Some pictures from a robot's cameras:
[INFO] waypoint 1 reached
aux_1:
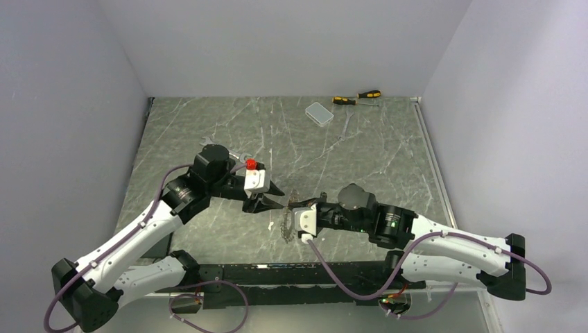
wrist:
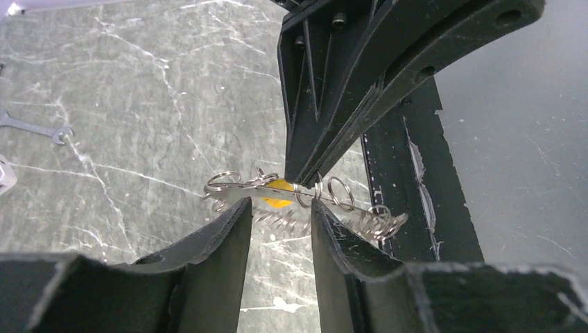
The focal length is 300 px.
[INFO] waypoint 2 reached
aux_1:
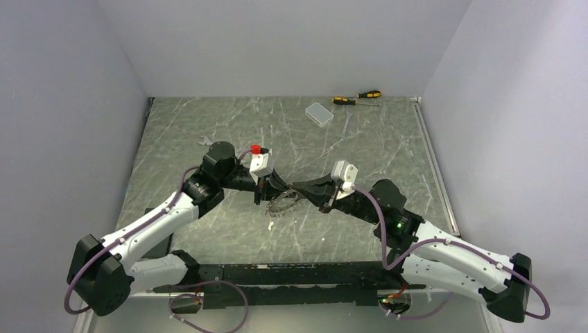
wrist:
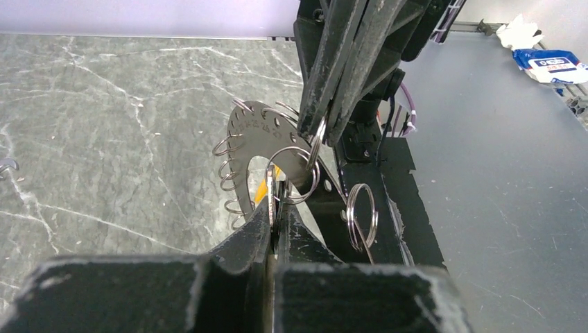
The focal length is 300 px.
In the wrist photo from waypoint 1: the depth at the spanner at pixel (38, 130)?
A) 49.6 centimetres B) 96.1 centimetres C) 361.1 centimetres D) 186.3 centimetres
A)

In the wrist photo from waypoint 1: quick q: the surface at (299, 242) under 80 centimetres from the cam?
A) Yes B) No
A)

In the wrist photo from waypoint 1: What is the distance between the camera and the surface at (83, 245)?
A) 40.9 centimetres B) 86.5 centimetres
A)

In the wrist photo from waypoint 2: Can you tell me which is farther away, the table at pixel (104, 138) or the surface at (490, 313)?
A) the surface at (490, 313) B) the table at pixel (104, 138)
B)

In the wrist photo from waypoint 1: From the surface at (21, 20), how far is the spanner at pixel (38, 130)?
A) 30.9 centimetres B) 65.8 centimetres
A)

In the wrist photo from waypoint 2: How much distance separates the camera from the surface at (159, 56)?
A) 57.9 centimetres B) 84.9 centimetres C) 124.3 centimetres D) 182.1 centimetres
A)

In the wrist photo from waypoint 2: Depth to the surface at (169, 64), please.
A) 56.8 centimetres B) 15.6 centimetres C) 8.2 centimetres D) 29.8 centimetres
A)

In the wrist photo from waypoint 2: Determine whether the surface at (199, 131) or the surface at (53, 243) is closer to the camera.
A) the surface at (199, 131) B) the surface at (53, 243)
B)

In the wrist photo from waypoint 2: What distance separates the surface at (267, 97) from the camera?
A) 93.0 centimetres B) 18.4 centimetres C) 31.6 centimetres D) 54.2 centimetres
D)

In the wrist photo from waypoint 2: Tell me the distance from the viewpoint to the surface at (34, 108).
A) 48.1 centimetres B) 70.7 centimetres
A)

